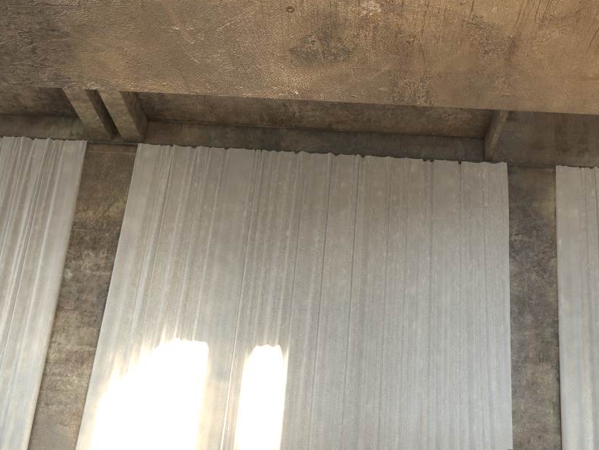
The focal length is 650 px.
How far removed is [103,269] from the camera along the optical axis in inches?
517

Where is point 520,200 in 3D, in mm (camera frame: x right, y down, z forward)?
(4501, -496, 13380)

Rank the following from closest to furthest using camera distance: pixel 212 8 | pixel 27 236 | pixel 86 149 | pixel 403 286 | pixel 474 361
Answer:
1. pixel 212 8
2. pixel 474 361
3. pixel 403 286
4. pixel 27 236
5. pixel 86 149

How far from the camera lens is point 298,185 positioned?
1363cm

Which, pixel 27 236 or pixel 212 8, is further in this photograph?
pixel 27 236

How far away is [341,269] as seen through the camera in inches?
500

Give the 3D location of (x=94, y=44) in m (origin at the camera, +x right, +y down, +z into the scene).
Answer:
(-1.31, -1.14, 4.50)

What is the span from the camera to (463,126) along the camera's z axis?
13.8 meters

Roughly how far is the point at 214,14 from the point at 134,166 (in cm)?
1026

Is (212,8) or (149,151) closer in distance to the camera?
(212,8)

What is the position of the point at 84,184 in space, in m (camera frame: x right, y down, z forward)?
(-4.47, -0.81, 14.09)

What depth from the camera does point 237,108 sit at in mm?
14071

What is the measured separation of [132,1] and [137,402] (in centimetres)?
901

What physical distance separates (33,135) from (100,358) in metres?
5.44

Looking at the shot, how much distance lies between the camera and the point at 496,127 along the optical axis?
12.9 metres

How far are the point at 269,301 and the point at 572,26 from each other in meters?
9.14

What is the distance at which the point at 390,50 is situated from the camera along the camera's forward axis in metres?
4.27

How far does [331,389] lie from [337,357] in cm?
61

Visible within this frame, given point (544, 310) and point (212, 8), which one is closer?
point (212, 8)

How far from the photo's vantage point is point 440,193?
13.4 metres

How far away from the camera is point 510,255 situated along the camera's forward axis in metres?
12.8

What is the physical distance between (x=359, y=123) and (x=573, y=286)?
214 inches

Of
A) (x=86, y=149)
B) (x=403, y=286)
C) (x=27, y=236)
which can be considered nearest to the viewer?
(x=403, y=286)
